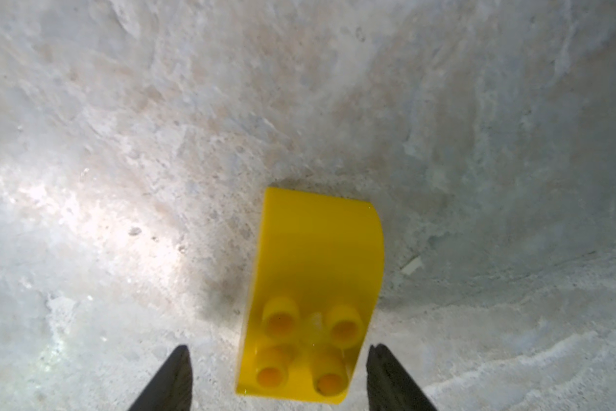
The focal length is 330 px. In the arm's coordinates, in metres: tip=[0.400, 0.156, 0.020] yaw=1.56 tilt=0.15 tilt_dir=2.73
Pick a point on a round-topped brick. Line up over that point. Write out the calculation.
Round-topped brick: pixel (319, 253)
Going straight down, the gripper lands at: (275, 366)
Error right in the image ≈ 0.011 m
Error up in the image ≈ 0.035 m
Image right, in the arm's axes = (cos(yaw), sin(yaw)) = (cos(1.56), sin(1.56)) = (0.011, 1.000)
Image up, in the arm's axes = (-sin(yaw), cos(yaw)) = (-1.000, 0.011)
Move = error right · image right + error up · image up = 0.011 · (0.011, 1.000) + 0.035 · (-1.000, 0.011) = (-0.035, 0.011) m
Target = tip + move = (0.400, 0.156) + (-0.035, 0.011) = (0.365, 0.167) m
Distance to move = √((-0.035)² + 0.011²) = 0.037 m
Lined up to begin with (within 0.02 m)? 0.037 ≥ 0.02, so no
